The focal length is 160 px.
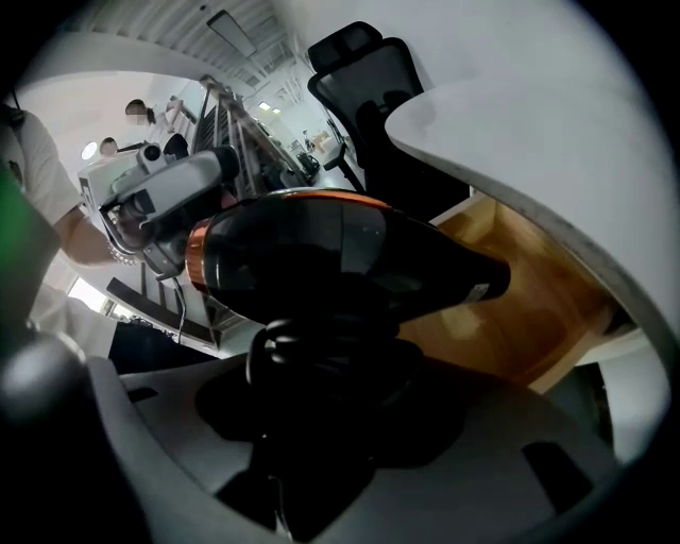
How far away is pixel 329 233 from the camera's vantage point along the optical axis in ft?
0.273

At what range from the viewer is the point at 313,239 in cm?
8.3

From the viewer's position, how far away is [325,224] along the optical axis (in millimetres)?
83

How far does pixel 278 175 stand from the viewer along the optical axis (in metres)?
1.550

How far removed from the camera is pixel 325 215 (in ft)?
0.271

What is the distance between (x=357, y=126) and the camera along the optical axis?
0.674m
